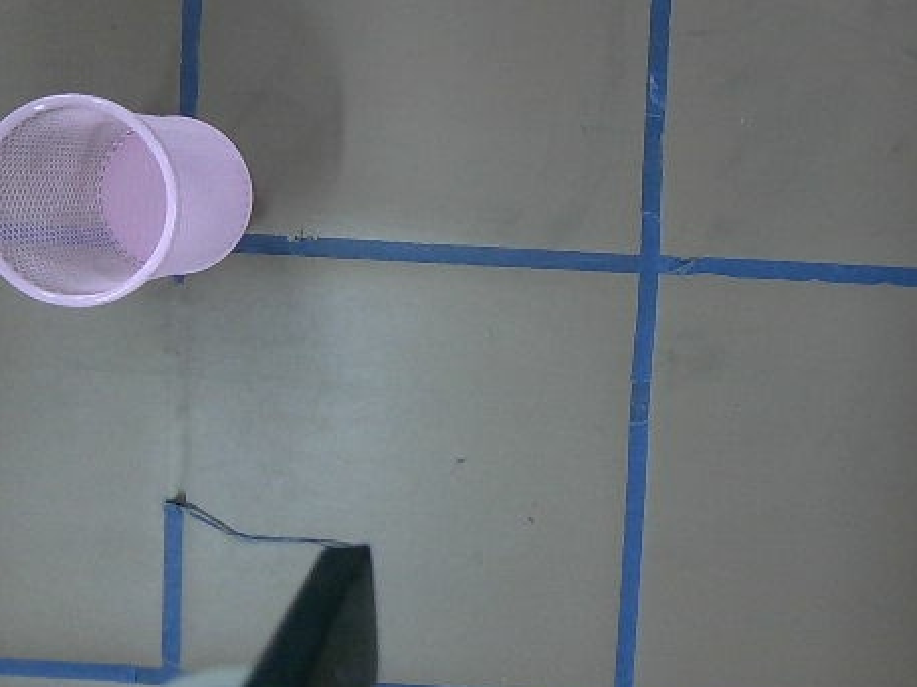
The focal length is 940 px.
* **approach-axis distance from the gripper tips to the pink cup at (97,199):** 34 centimetres.
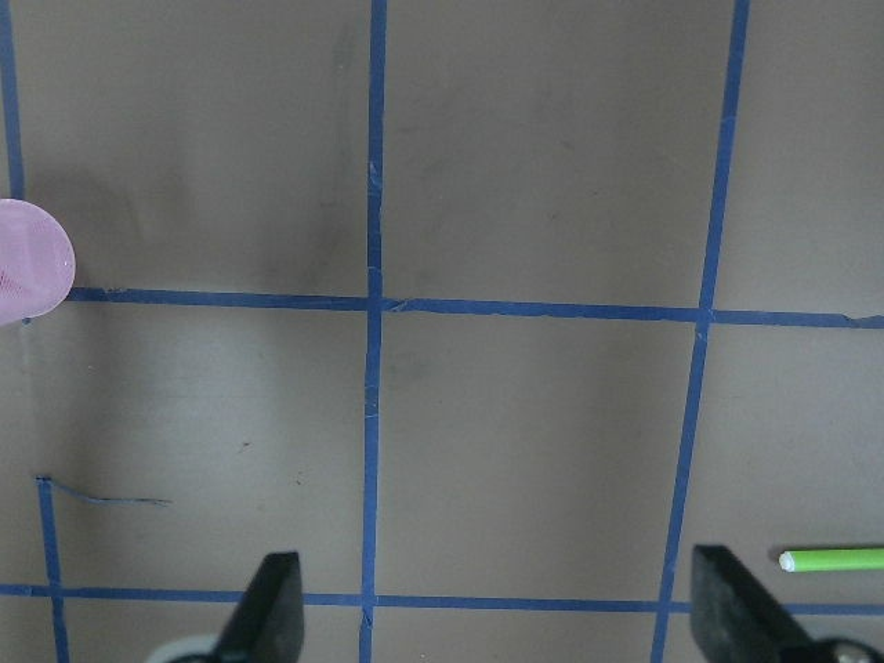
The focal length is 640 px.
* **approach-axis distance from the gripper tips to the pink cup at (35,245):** 26 centimetres.
